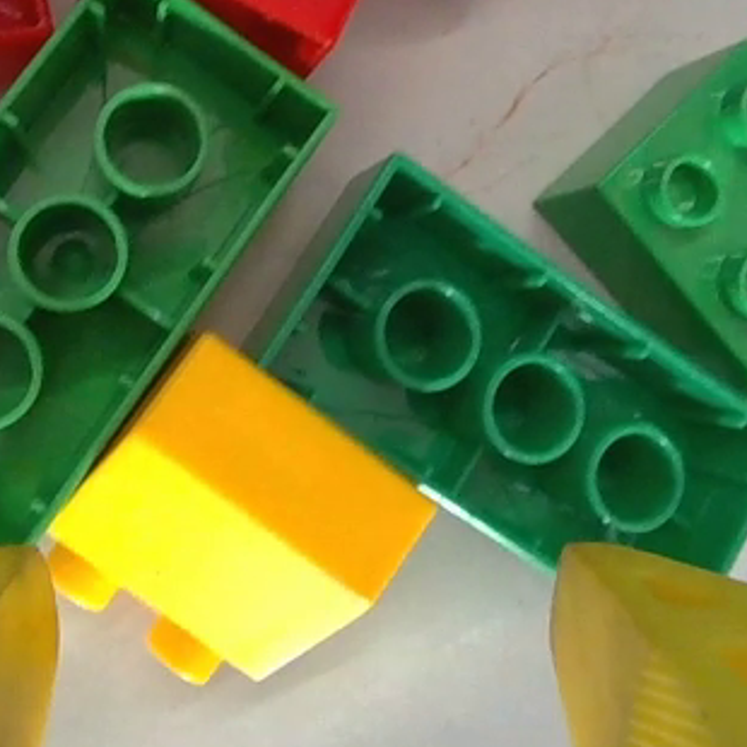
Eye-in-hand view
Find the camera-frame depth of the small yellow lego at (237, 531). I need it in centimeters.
~9.9 centimeters.
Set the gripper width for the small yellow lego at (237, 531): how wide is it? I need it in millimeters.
~31 millimeters.
